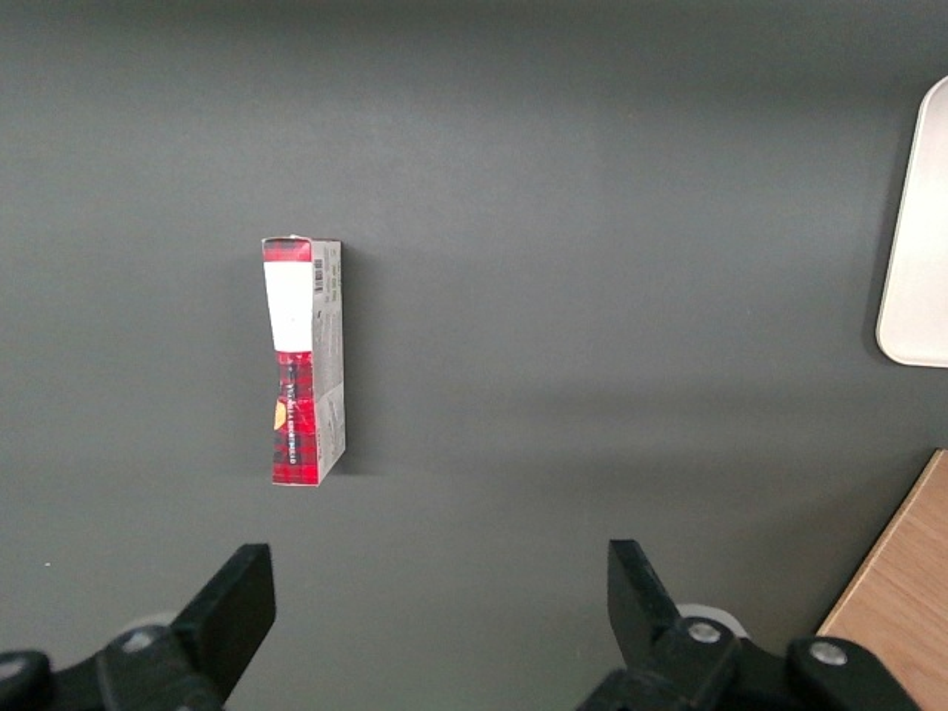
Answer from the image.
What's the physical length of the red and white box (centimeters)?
20.4

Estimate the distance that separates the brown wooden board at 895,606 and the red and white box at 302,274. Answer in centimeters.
59.7

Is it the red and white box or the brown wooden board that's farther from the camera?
brown wooden board

